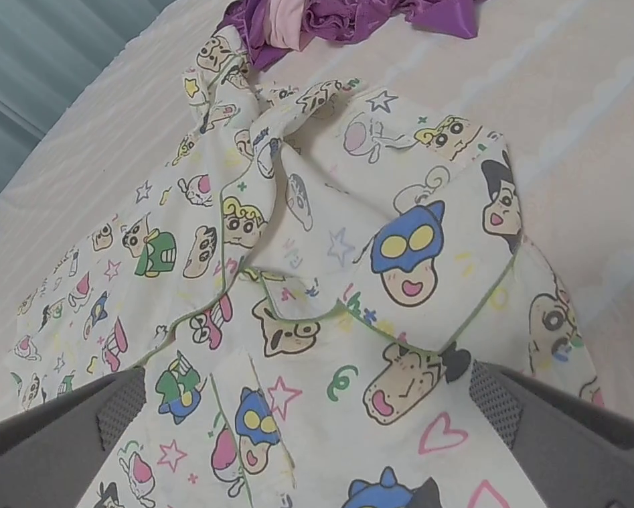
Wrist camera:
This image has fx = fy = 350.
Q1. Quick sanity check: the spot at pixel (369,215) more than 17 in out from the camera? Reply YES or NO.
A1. NO.

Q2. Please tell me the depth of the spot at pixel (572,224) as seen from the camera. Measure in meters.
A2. Approx. 0.163 m.

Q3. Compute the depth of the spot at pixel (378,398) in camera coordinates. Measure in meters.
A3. Approx. 0.174 m.

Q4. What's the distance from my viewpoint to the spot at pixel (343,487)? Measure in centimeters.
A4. Approx. 16.2 cm.

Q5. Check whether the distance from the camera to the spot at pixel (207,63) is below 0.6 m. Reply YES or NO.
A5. YES.

